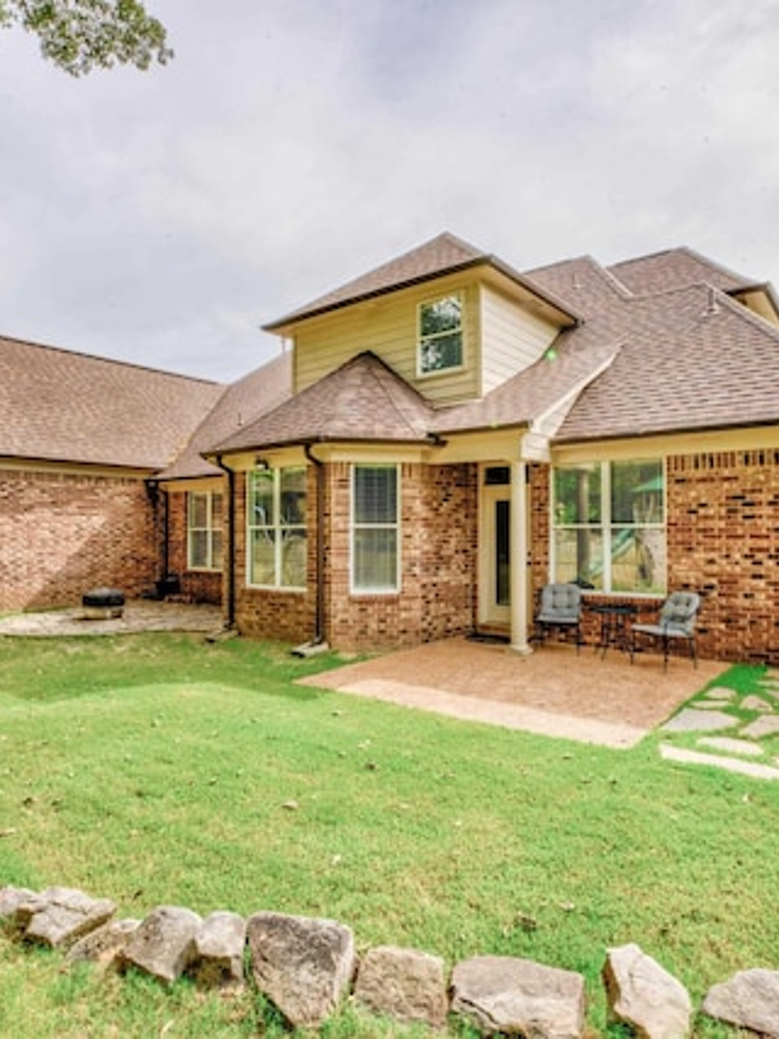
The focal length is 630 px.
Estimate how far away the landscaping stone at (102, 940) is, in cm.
259.2
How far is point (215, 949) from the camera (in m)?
2.420
